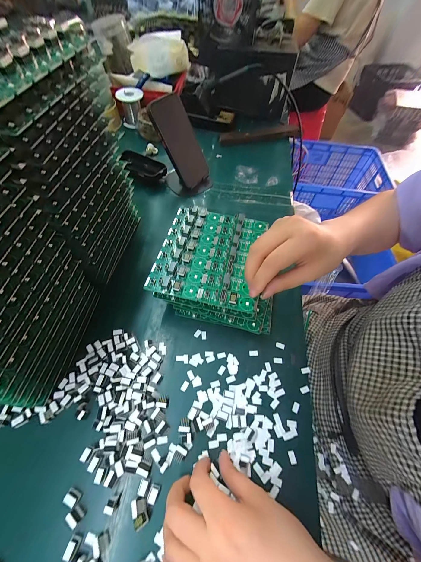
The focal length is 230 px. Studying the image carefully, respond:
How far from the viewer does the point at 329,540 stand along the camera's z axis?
315 millimetres

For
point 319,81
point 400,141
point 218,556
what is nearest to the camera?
point 218,556

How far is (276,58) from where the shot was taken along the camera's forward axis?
508mm

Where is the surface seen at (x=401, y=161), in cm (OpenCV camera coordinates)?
(158.3, -99.1, 187.2)

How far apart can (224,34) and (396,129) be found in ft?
7.715

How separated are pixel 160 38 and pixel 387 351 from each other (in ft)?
2.467

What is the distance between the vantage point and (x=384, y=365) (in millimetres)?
246

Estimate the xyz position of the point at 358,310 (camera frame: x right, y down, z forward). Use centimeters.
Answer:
(26.8, 5.3, 41.0)

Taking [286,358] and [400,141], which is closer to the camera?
[286,358]

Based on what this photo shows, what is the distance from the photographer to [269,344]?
0.313 meters

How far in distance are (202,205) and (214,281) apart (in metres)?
0.221

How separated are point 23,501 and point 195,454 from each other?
7.53 inches

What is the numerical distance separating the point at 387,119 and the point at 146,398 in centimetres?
273.5

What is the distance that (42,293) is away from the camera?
23.0cm

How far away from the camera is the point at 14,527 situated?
8.99 inches

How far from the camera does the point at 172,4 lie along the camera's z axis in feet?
2.300

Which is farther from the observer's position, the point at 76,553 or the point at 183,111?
the point at 183,111

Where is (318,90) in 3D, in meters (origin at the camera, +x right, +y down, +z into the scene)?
(0.582, -1.030, 1.222)

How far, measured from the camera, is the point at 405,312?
0.235 metres

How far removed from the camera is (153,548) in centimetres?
21.1

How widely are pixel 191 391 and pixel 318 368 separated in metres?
0.230

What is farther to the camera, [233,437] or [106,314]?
[106,314]

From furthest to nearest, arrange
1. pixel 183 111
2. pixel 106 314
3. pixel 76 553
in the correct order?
pixel 183 111 > pixel 106 314 > pixel 76 553
